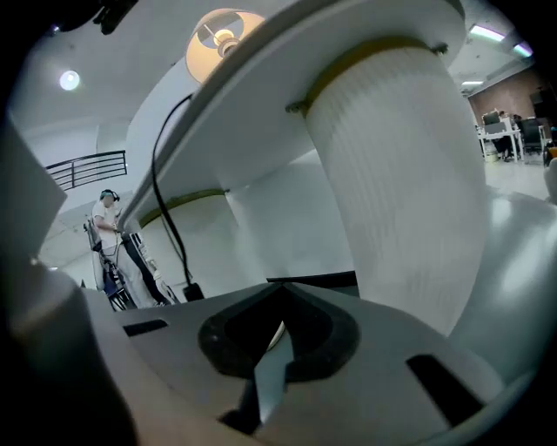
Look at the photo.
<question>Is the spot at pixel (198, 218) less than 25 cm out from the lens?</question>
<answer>No</answer>
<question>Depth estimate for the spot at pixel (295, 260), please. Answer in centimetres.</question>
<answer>75.9 cm</answer>
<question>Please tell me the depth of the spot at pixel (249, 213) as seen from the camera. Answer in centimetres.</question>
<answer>78.7 cm</answer>
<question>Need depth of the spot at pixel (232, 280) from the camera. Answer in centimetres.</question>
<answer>44.1 cm</answer>
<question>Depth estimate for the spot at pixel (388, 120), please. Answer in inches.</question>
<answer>3.4 in</answer>
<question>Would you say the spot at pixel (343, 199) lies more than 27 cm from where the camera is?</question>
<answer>No</answer>
